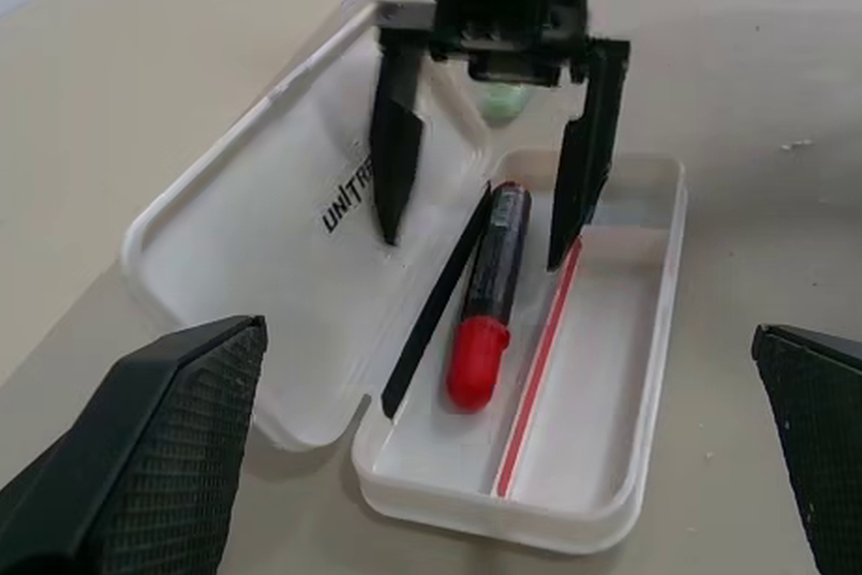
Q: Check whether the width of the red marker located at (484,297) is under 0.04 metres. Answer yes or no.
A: Yes.
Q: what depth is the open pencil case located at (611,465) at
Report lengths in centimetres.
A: 22.2 centimetres.
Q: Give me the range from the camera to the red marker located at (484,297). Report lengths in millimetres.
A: 265 millimetres.
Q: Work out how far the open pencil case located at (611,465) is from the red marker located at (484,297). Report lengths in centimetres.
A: 7.6 centimetres.
